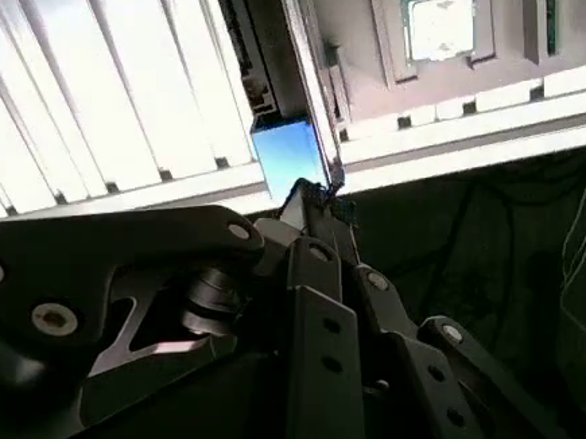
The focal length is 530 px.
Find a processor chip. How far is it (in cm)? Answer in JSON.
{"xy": [439, 14], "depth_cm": 27.6}
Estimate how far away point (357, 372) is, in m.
0.09
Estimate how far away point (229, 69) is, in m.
0.32
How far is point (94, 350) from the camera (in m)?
0.07
